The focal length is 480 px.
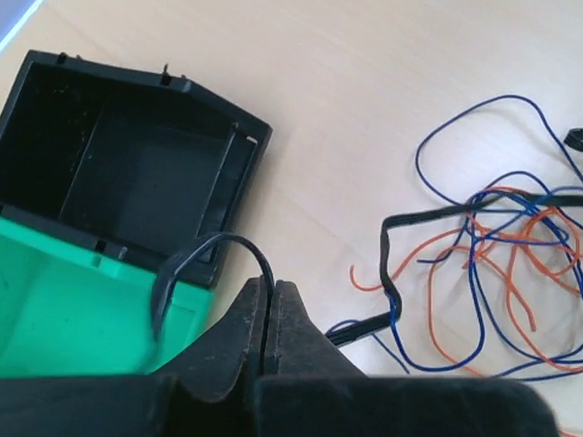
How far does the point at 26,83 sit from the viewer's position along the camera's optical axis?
1.109 feet

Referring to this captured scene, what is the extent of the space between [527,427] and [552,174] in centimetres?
31.1

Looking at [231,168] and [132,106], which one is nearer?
[231,168]

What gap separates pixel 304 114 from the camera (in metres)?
0.359

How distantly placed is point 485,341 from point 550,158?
0.124m

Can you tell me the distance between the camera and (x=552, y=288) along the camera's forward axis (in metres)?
0.286

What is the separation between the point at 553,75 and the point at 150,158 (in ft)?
0.982

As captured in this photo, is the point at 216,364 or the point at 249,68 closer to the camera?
the point at 216,364

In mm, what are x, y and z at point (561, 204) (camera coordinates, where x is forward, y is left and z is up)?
(295, -169, 9)

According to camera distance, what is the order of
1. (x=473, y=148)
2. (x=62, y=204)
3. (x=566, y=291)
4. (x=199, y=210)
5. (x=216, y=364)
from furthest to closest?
(x=62, y=204) > (x=199, y=210) > (x=473, y=148) > (x=566, y=291) > (x=216, y=364)

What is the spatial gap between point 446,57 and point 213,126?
173 millimetres

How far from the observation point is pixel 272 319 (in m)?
0.106

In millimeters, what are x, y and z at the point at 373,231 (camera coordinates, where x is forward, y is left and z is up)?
(324, -56, -9)

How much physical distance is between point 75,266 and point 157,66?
18.1 centimetres

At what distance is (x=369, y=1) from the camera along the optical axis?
1.198ft

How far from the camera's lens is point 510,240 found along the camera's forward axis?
29.9 centimetres

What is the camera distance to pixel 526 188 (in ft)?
0.995

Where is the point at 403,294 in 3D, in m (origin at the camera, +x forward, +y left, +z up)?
(0.309, -0.073, -0.050)

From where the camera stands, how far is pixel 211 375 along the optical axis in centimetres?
7.5

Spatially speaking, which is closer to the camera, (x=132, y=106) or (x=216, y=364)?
(x=216, y=364)

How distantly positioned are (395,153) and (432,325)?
119 millimetres

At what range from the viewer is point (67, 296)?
0.376 m

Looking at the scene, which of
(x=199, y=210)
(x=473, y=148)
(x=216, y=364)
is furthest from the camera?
(x=199, y=210)
